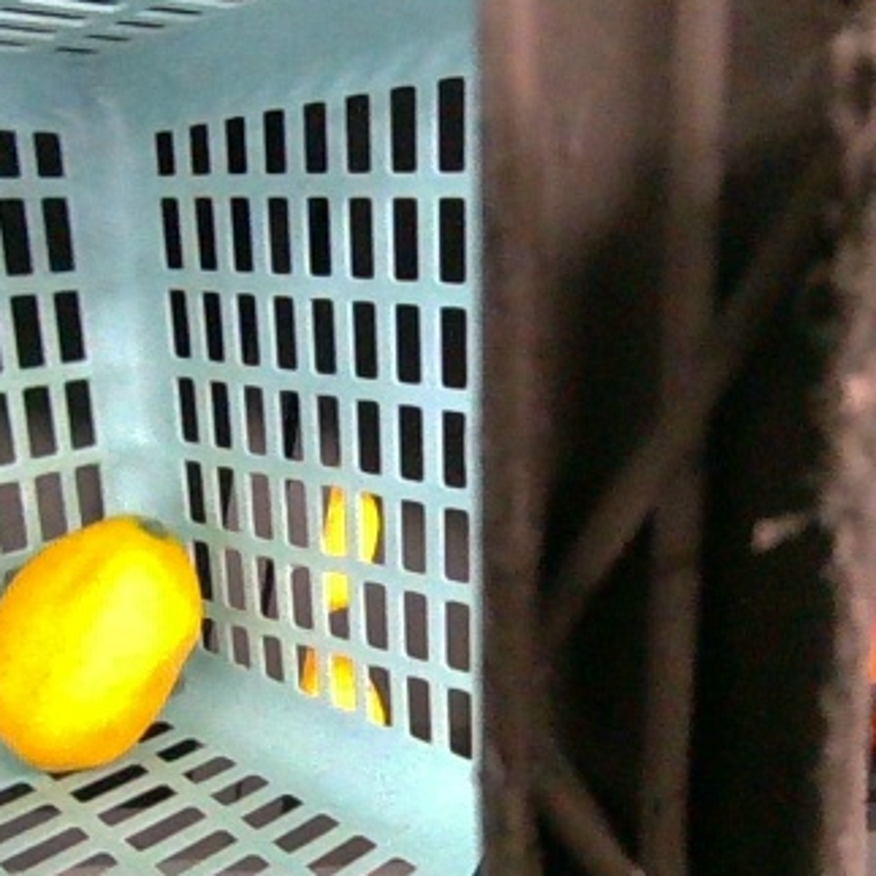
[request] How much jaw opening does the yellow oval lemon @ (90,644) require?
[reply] 5.5 centimetres.
